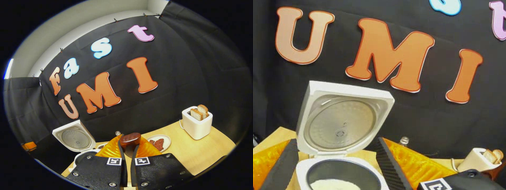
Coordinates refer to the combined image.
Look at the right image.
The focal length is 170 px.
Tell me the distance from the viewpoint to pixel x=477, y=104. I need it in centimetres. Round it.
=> Its depth is about 85 centimetres.
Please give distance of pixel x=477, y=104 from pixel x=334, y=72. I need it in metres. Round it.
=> Best guess: 0.79 metres.
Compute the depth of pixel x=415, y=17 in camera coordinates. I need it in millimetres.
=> It's 708 millimetres away.
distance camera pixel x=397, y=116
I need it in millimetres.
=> It's 836 millimetres away.
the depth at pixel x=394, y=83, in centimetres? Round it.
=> Looks like 78 centimetres.
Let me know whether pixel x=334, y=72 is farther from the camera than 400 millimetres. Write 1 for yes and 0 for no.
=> 1
